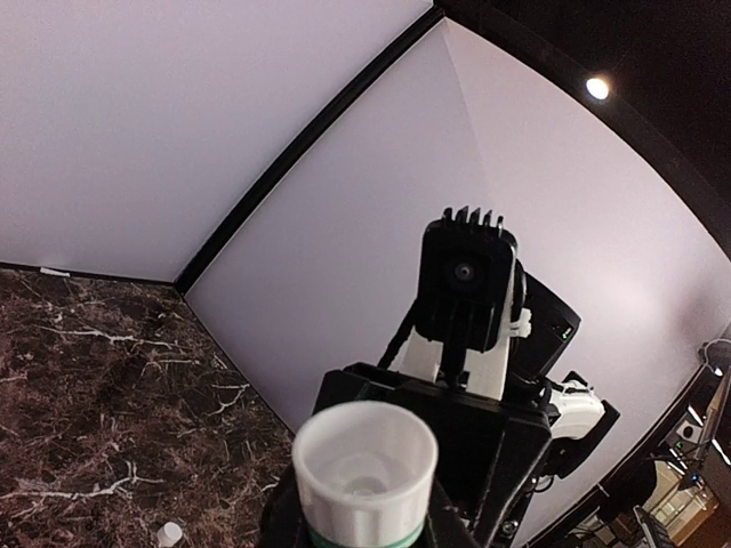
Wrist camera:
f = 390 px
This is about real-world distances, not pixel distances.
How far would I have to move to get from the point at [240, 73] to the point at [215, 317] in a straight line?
That's roughly 0.563 m.
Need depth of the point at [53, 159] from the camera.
Maybe 0.433 m.
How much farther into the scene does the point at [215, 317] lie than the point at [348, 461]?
My estimate is 0.844 m.
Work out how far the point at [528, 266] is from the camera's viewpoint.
Close to 0.731 m.
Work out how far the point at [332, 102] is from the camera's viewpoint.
That's 0.859 m.
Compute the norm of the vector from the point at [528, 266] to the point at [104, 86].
Estimated: 0.797 m.
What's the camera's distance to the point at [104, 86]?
Its depth is about 0.426 m.
